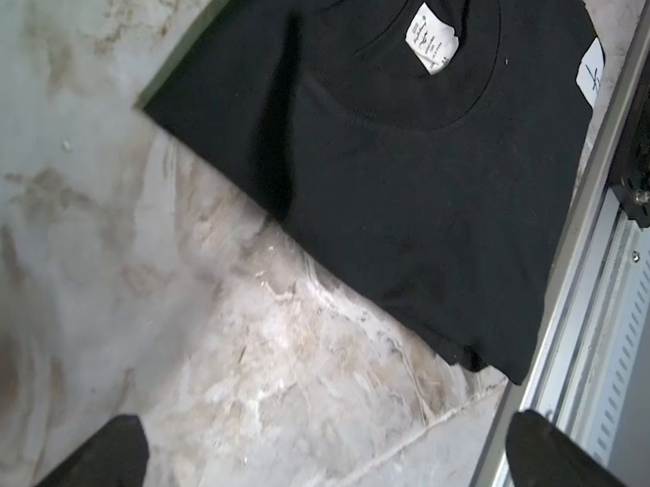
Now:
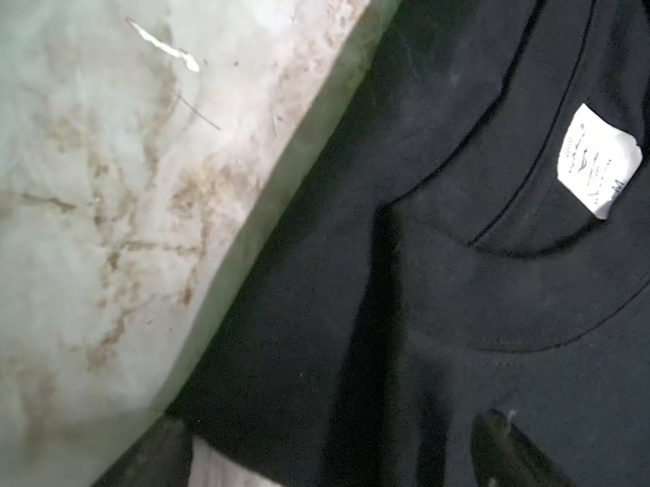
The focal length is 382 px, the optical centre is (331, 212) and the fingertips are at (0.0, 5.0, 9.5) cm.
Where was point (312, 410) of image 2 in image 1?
[243, 117]
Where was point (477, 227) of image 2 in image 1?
[353, 47]
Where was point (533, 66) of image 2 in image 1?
out of view
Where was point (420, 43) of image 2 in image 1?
out of view
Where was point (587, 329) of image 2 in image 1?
[419, 129]
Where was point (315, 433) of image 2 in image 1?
[242, 130]
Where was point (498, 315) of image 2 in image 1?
[361, 93]
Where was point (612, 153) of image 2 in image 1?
[442, 39]
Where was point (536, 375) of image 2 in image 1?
[385, 141]
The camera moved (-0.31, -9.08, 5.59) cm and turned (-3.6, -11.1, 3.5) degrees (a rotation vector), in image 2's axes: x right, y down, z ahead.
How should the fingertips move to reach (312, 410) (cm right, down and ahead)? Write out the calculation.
Same point in image 1: (243, 117)
Lens distortion: small
Without the rotation = (243, 117) rotated by (3.6, 11.1, -3.5) degrees = (311, 97)
Disparity in y = 97 - 410 = -313 px
Pixels from centre = 97 - 212 = -115 px
Depth = (focal length * move down - pixels from centre * move ahead) / disparity = (382 * (-9.08) - (-115) * 5.59) / (-313) = (-3468.56 - (-642.85)) / (-313) = -2825.71 / (-313) = 9.0 cm
Right of the camera ~ -0.4 cm
Down from the camera ~ 4.4 cm
From the fingertips = (right, down, depth) - fingertips = (-0.4, 4.4, 9.0) - (0.0, 5.0, 9.5) = (-0.4, -0.6, -0.5) cm
Would closing now pinch that exact spot? yes
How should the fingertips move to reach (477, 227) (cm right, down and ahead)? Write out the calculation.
Same point in image 1: (353, 47)
Lens distortion: small
Without the rotation = (353, 47) rotated by (3.6, 11.1, -3.5) degrees = (419, 9)
Disparity in y = 9 - 227 = -218 px
Pixels from centre = 9 - 212 = -203 px
Depth = (focal length * move down - pixels from centre * move ahead) / disparity = (382 * (-9.08) - (-203) * 5.59) / (-218) = (-3468.56 - (-1134.77)) / (-218) = -2333.79 / (-218) = 10.7 cm
Right of the camera = (x - centre x) * depth / focal length = (477 - 331) * 10.7 / 382 = 4.1 cm
Down from the camera = (y - centre y) * depth / focal length = (227 - 212) * 10.7 / 382 = 0.4 cm
From the fingertips = (right, down, depth) - fingertips = (4.1, 0.4, 10.7) - (0.0, 5.0, 9.5) = (4.1, -4.6, 1.2) cm
Would closing now pinch that exact spot? no
